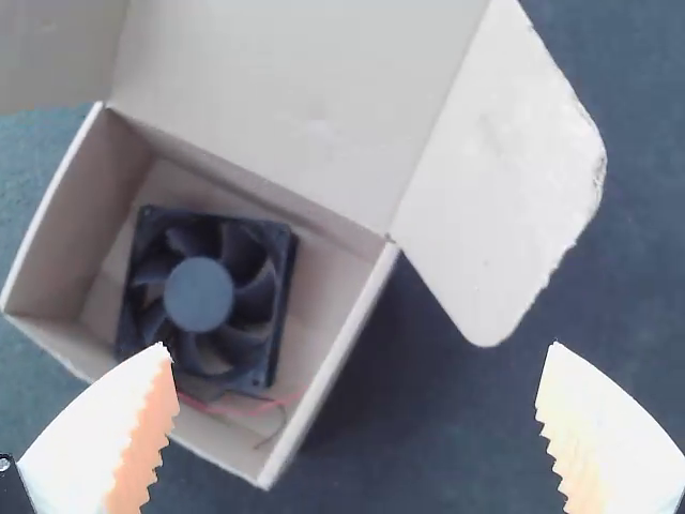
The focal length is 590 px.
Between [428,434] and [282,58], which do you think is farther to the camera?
[428,434]

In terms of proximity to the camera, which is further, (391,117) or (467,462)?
(467,462)

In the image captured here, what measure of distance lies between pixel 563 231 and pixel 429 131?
0.282 feet

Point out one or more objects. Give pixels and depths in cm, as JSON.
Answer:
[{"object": "cooling fan", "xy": [204, 295], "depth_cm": 30.8}]

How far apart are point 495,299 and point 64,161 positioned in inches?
8.71

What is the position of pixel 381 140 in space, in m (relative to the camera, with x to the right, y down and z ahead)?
(0.013, -0.053, 0.238)

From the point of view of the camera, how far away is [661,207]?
13.55 inches

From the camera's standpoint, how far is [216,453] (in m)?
0.26

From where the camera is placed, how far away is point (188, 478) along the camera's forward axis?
1.085 feet

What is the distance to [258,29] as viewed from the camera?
0.758 ft

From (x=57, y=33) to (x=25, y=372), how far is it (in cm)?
23.9

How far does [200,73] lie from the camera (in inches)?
9.83

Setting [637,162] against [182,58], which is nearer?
[182,58]

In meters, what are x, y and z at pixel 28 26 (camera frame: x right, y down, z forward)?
(-0.141, -0.106, 0.197)

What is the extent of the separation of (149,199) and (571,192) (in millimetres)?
273

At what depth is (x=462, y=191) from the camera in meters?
0.21

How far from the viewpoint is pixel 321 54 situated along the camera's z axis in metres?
0.23

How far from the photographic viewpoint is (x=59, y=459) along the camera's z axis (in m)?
0.09
